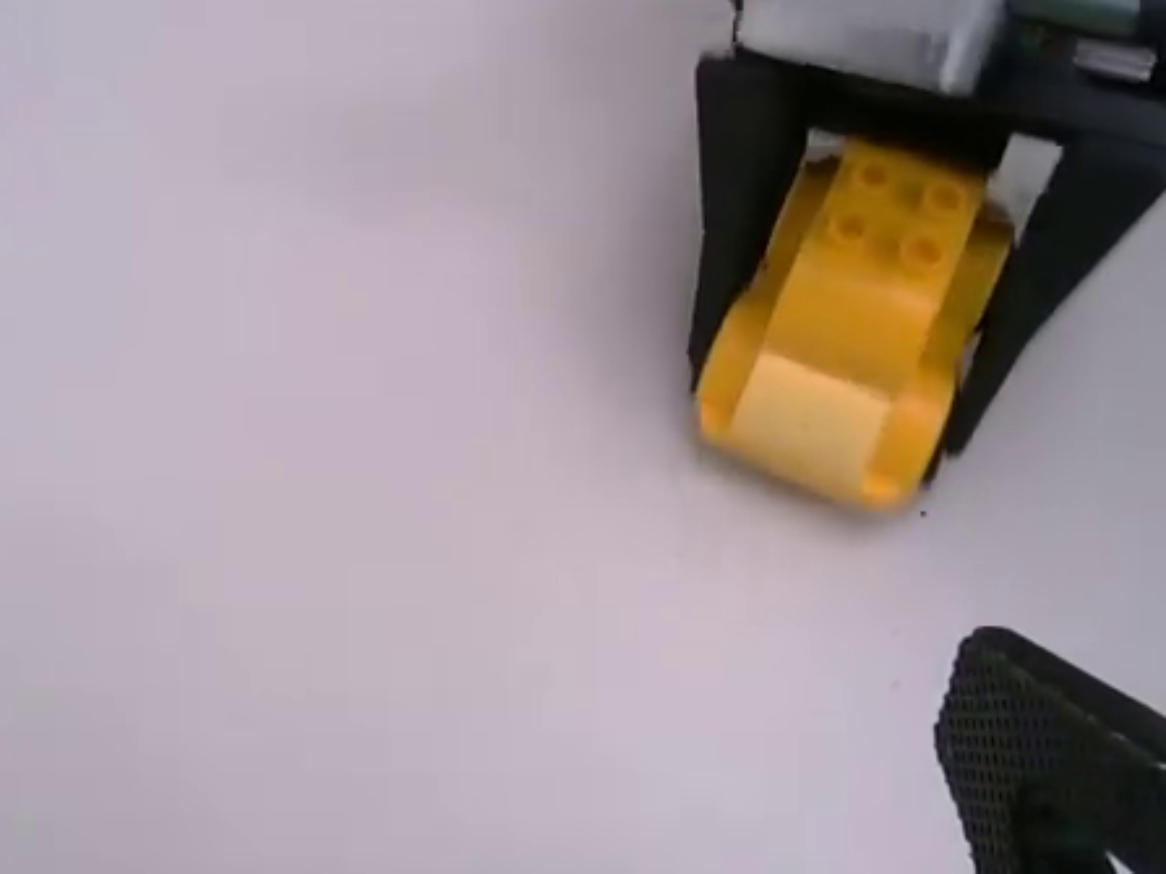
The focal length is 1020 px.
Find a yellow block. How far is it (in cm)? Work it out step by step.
Pixel: (833, 371)
Edge pixels: (794, 481), (912, 155)
Span in the image = sqrt((912 - 794)^2 + (481 - 155)^2) = 347 px
True span ≈ 8.1 cm
Depth = focal length * true span / span in the image = 1020 * 8.1 / 347 = 23.8 cm
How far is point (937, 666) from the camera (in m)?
0.24
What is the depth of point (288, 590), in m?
0.26
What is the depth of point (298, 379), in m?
0.29
